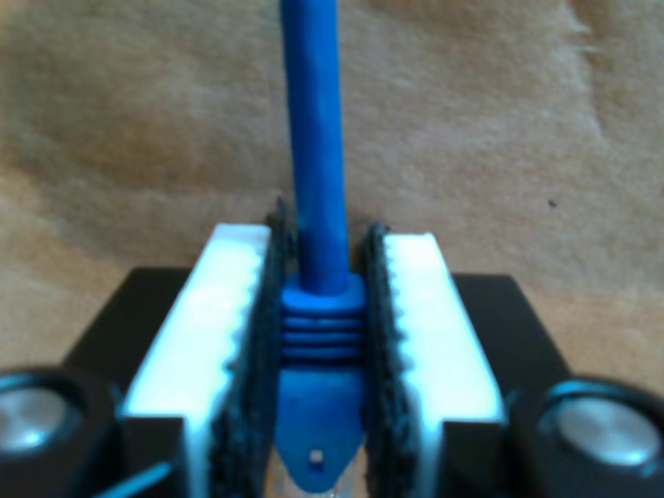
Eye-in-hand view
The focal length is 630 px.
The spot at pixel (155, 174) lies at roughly 9.2 centimeters from the camera.
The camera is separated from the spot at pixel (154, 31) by 8.5 centimeters.
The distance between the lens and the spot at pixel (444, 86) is 8.7 centimeters.
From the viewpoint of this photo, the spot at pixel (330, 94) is 8.2 centimeters away.
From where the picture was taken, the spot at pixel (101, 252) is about 9.6 centimeters away.
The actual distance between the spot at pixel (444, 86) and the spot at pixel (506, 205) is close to 2.0 centimeters.
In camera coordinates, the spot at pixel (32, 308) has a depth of 9.7 centimeters.
